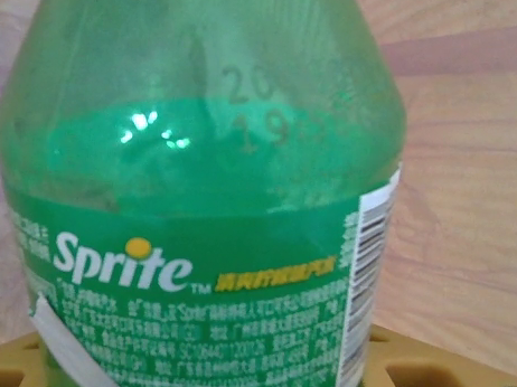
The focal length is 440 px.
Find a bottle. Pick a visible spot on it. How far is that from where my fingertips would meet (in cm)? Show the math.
Where the fingertips would meet: at (200, 338), depth ≈ 9.4 cm
Bottle: at (199, 125), depth ≈ 4.8 cm
Forward = object depth − fingertip depth = 4.8 − 9.4 = -4.6 cm
Right of the fingertips ≈ 0.0 cm
Down from the fingertips ≈ -4.0 cm
Distance = √(forward² + right² + down²) = √((-4.6)² + 0.0² + (-4.0)²) = 6.1 cm
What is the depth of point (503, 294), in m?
0.265
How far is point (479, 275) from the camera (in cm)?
26.3
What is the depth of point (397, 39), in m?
0.250
